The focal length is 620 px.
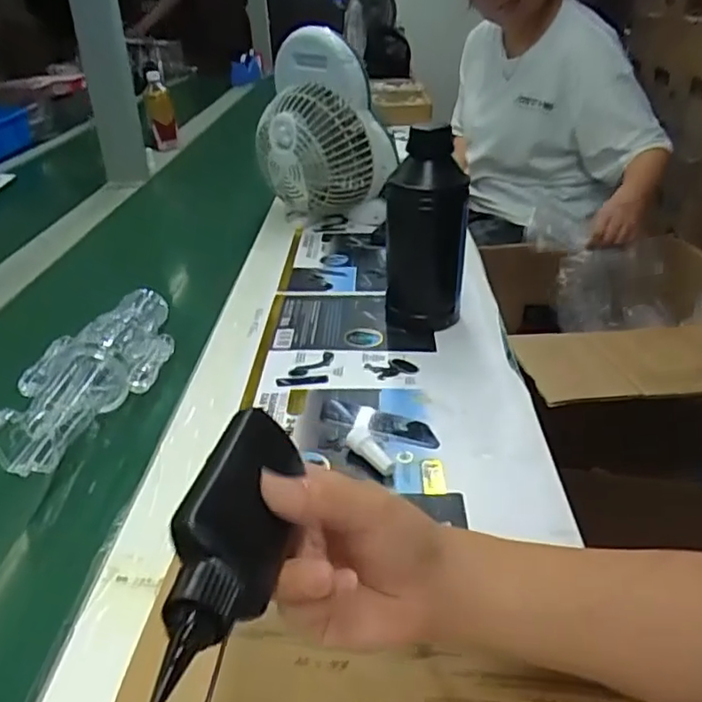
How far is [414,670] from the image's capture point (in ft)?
1.20

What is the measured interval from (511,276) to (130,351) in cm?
86.8

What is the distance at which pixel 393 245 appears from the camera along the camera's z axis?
0.70 meters

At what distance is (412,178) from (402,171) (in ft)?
0.05

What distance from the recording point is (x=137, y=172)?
1446mm

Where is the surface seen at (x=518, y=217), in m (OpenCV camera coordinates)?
(0.392, -0.312, 1.454)

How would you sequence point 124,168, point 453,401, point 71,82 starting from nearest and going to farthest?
point 453,401 → point 124,168 → point 71,82

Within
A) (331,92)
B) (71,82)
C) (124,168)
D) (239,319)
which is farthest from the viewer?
(71,82)

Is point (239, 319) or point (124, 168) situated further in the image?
point (124, 168)

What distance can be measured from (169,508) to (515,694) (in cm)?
28.0

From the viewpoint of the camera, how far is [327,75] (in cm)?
92.3

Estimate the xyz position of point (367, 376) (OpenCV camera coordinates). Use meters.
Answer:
(0.017, 0.026, 0.631)

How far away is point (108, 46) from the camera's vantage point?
1202 millimetres

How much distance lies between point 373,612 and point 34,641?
45.3 centimetres

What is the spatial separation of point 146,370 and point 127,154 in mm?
992

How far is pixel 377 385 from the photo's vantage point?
61.8 centimetres

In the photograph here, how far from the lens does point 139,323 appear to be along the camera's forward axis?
68.1cm

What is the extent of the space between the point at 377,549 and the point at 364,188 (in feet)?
2.59

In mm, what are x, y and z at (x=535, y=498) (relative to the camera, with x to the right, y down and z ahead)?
(142, 114, 485)

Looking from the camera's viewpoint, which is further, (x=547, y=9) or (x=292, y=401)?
(x=547, y=9)

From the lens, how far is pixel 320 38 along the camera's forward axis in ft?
2.84

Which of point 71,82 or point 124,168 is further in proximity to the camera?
point 71,82

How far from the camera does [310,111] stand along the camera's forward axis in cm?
90.8
